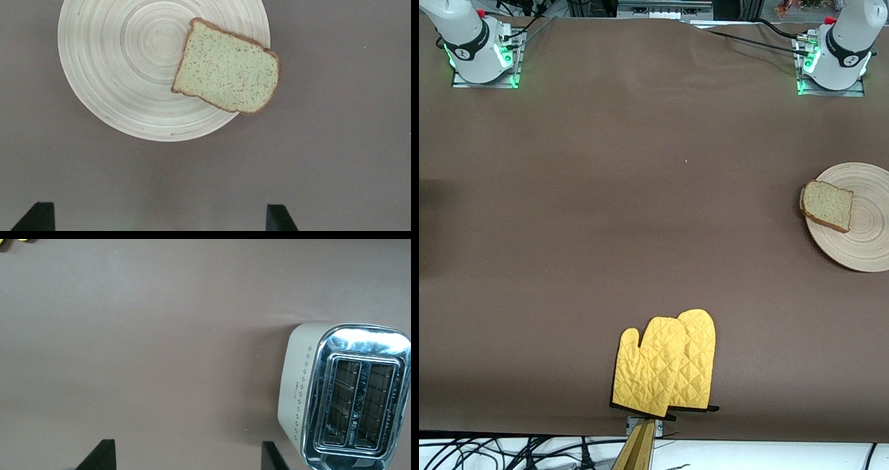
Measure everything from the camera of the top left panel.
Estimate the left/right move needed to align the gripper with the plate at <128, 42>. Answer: left: 7.3 centimetres
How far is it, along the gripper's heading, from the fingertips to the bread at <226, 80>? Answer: 35.0 centimetres
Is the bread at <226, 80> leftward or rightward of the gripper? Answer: right
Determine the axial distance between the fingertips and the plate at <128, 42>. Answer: 37.5 centimetres
